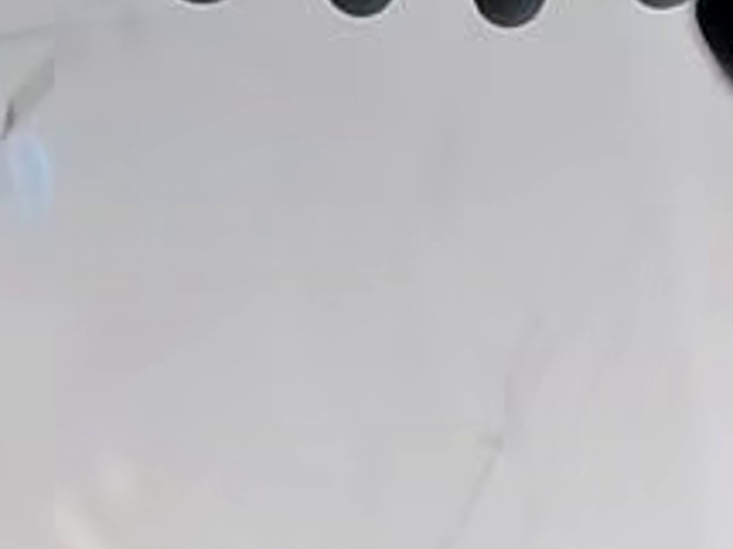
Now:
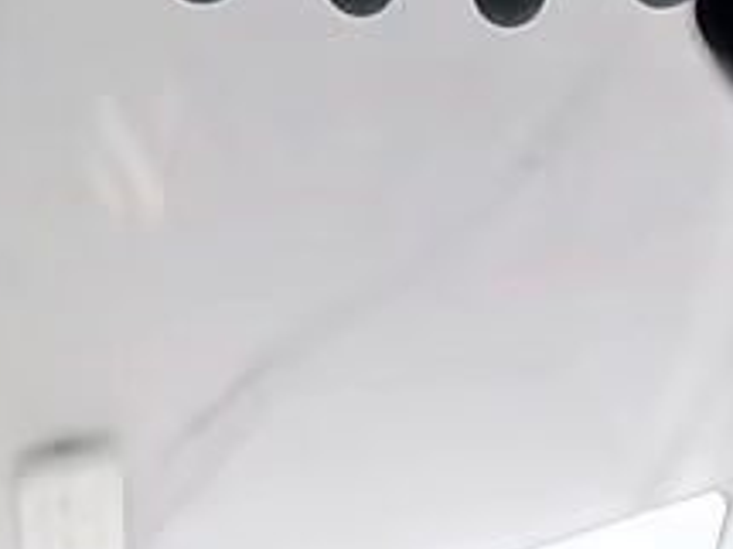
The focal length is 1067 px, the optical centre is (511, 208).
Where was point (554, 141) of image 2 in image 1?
[518, 432]
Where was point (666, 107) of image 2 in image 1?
[614, 370]
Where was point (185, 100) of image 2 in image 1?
[150, 494]
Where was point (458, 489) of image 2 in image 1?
out of view
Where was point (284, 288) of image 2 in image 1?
out of view
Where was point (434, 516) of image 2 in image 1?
out of view
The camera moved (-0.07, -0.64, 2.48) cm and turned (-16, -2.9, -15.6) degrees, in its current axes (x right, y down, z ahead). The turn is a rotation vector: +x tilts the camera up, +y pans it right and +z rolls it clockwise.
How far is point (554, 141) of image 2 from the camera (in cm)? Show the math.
Match in image 1: (518, 432)
Lens distortion: small
Corrected for the turn = (518, 432) rotated by (16, 2.9, 15.6) degrees = (552, 135)
Disparity in y = 135 − 141 = -6 px, too small to triangulate
Depth by eye ≈ 83.4 cm
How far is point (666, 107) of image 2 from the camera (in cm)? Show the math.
Match in image 1: (614, 370)
Lens distortion: small
Corrected for the turn = (614, 370) rotated by (16, 2.9, 15.6) degrees = (661, 103)
Disparity in x = 661 − 666 = -5 px, too small to triangulate
Depth by eye ≈ 86.4 cm
